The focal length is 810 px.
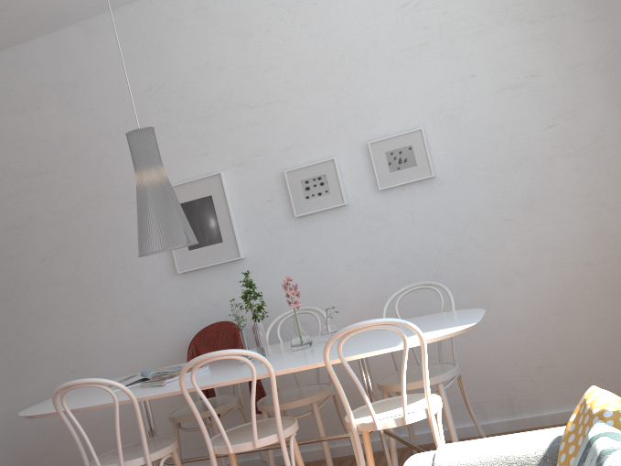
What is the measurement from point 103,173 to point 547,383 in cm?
289

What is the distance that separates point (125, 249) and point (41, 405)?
4.17 ft

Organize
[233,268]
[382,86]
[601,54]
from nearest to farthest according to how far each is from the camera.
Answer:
[601,54]
[382,86]
[233,268]

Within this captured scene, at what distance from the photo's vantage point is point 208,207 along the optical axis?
15.7 ft

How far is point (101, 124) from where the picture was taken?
5021mm

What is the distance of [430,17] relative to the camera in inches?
174

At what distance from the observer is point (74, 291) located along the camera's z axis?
16.9 ft

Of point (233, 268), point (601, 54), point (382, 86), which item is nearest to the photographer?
point (601, 54)

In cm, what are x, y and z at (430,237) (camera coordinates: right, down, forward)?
(66, 3, 448)

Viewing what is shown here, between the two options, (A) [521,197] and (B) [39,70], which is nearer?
(A) [521,197]

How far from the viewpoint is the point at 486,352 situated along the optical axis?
4429mm

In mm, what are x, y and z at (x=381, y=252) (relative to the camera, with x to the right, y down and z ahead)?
(400, 109, 4559)

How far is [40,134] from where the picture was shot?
5150 mm

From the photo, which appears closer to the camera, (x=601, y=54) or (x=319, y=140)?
(x=601, y=54)

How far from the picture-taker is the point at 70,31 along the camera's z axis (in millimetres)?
5041

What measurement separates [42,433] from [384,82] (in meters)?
3.15

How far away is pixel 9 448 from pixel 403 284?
2.91 m

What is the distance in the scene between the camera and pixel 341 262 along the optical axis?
4.63 metres

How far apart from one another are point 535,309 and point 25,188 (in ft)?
10.6

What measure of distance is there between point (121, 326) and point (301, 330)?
1.71 metres

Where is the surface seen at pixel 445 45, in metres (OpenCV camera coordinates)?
(0.73, -1.00, 4.40)

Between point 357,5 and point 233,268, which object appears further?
point 233,268

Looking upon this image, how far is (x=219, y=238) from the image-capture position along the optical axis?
4.79m
